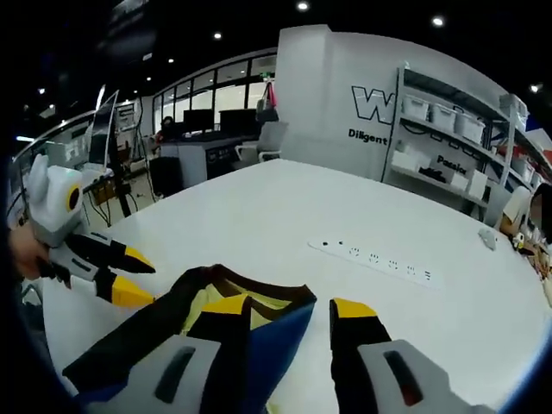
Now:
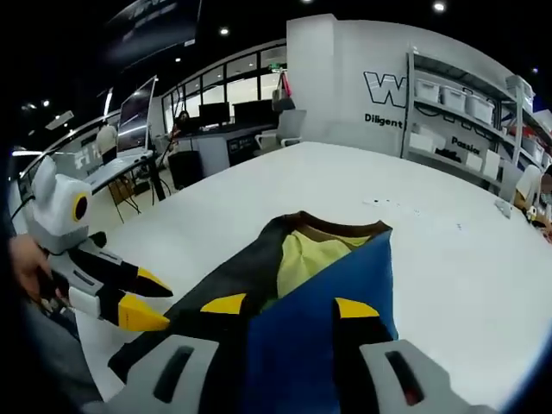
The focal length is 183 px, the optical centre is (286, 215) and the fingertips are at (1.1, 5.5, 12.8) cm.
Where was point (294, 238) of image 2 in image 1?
[205, 294]
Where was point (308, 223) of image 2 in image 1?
[226, 277]
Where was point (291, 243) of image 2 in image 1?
[201, 300]
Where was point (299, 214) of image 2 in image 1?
[213, 267]
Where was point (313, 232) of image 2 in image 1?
[228, 286]
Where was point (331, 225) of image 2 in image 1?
[251, 282]
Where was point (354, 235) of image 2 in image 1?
[276, 295]
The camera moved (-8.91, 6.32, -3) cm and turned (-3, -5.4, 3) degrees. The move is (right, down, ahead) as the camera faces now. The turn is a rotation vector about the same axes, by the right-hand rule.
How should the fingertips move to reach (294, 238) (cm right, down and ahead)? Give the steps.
Same point in image 1: (205, 294)
Lens distortion: too large to triangulate
Depth by eye ≈ 24.5 cm
Right of the camera = (x - centre x) * depth / focal length = (294 - 286) * 24.5 / 183 = 1.1 cm
Down from the camera = (y - centre y) * depth / focal length = (238 - 215) * 24.5 / 183 = 3.1 cm
Offset = (right, down, depth) - fingertips = (1.1, 3.1, 24.5) - (1.1, 5.5, 12.8) = (0.0, -2.4, 11.7) cm
Between the fingers? no
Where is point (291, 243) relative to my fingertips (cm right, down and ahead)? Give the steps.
Same point in image 1: (201, 300)
Lens distortion: too large to triangulate
Depth by eye ≈ 23.6 cm
Right of the camera = (x - centre x) * depth / focal length = (291 - 286) * 23.6 / 183 = 0.6 cm
Down from the camera = (y - centre y) * depth / focal length = (243 - 215) * 23.6 / 183 = 3.6 cm
Offset = (right, down, depth) - fingertips = (0.6, 3.6, 23.6) - (1.1, 5.5, 12.8) = (-0.5, -1.9, 10.8) cm
Between the fingers? no
